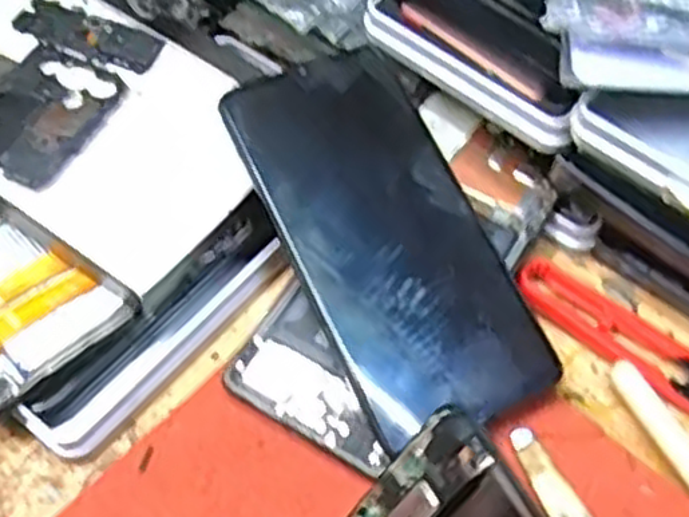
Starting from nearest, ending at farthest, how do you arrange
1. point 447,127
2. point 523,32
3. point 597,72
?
point 597,72 < point 523,32 < point 447,127

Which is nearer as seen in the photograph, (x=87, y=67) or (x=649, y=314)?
(x=649, y=314)

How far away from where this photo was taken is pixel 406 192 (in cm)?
33.7

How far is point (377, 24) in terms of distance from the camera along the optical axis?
0.359 meters

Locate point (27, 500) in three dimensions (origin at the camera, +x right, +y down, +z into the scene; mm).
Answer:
(-111, 84, 315)

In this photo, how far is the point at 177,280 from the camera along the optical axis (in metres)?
0.329

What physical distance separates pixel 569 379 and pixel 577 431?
0.023 m

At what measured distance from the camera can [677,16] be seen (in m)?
0.273

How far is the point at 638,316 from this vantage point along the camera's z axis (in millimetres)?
333

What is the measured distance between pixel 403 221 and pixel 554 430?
94 millimetres

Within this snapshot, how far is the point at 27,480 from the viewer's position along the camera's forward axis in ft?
1.048

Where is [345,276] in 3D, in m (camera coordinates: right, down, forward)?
(0.001, 0.007, 0.319)

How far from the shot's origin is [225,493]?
1.009ft

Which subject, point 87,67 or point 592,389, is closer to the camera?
point 592,389

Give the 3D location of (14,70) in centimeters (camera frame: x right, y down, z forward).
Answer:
(-13.9, -7.9, 37.9)

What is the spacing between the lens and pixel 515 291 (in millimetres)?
325

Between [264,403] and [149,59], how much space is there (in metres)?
0.163

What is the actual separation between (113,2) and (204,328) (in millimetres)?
161

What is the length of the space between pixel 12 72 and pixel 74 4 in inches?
1.77

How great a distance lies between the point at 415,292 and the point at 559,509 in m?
0.090

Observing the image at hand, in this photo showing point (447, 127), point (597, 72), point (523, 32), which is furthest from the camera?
point (447, 127)

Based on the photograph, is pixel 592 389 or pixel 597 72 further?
pixel 592 389

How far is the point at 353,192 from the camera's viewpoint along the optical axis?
1.096ft
